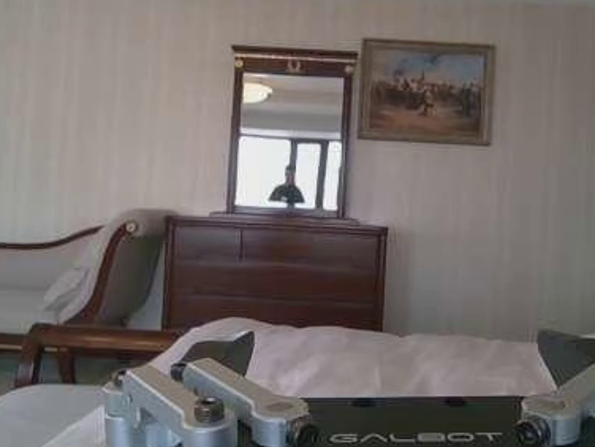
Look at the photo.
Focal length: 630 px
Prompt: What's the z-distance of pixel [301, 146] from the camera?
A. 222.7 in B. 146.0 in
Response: B. 146.0 in

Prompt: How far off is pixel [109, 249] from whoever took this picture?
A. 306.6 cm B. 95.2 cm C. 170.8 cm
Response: A. 306.6 cm

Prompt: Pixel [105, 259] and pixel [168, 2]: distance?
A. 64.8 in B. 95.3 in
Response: A. 64.8 in

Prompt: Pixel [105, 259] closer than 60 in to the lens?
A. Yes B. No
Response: B. No

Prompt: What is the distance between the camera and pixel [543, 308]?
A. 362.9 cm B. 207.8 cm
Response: A. 362.9 cm

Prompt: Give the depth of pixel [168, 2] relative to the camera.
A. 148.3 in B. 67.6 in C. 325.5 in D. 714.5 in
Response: A. 148.3 in

